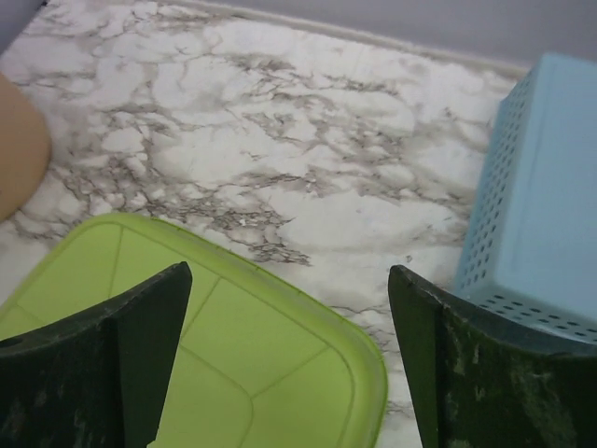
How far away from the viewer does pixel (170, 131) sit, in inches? 18.5 inches
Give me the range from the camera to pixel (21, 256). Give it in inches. 16.4 inches
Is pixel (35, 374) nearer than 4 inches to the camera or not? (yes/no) yes
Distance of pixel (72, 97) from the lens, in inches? 19.8 inches
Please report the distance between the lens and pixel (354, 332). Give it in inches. 12.0 inches
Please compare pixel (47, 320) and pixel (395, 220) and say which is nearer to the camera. pixel (47, 320)
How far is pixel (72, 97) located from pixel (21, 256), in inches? 9.1 inches
